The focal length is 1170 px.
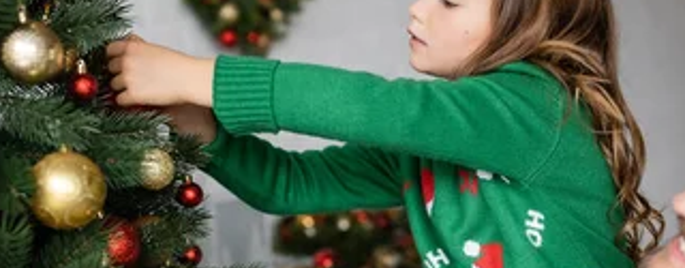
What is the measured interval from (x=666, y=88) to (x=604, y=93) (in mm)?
3750

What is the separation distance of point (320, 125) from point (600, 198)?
39cm

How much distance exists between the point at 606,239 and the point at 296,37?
1.64 metres

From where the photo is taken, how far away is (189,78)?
109 centimetres

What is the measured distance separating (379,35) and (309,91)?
2.11 meters

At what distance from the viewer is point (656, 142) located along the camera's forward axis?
4726 mm

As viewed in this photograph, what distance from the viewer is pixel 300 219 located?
279 centimetres

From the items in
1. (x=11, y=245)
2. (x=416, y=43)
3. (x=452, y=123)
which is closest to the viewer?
(x=11, y=245)

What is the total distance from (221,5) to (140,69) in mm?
1579

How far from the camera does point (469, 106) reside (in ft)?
3.80

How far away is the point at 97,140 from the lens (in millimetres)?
940

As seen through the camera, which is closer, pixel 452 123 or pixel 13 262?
pixel 13 262

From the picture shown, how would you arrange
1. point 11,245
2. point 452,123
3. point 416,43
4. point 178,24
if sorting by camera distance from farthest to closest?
point 178,24
point 416,43
point 452,123
point 11,245

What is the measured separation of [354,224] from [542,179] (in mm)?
1547

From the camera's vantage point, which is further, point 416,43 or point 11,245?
point 416,43

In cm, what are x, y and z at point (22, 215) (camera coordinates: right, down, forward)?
(-25, 6, 91)

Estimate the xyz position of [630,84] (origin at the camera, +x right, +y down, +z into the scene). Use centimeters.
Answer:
(108, -18, 437)

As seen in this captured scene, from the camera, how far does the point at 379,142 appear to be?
3.66 feet

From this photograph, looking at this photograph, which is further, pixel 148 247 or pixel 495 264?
pixel 495 264

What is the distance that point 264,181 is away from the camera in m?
1.42

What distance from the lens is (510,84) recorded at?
1.22 meters

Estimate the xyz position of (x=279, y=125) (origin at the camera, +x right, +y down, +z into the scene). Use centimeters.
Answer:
(-6, -1, 110)

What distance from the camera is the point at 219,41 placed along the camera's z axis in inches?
104
